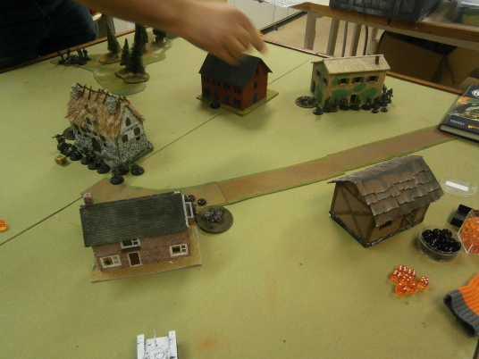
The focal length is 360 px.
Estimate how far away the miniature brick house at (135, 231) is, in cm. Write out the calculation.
Opposite edges: (82, 231), (190, 231)
True size ≈ 15.1 cm
Apparent size = 190 - 82 = 108 px
Distance from the camera = focal length × true size / apparent size = 360 × 15.1 / 108 = 50.3 cm
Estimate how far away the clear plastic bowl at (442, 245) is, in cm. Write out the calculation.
Opposite edges: (418, 244), (461, 244)
True size ≈ 6.5 cm
Apparent size = 461 - 418 = 43 px
Distance from the camera = focal length × true size / apparent size = 360 × 6.5 / 43 = 54.4 cm
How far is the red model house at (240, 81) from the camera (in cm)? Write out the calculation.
Opposite edges: (199, 72), (272, 72)
True size ≈ 18.1 cm
Apparent size = 272 - 199 = 73 px
Distance from the camera = focal length × true size / apparent size = 360 × 18.1 / 73 = 89.3 cm
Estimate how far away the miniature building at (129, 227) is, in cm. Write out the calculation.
Opposite edges: (82, 231), (190, 232)
True size ≈ 15.1 cm
Apparent size = √((190 - 82)² + (232 - 231)²) = 108 px
Distance from the camera = focal length × true size / apparent size = 360 × 15.1 / 108 = 50.3 cm
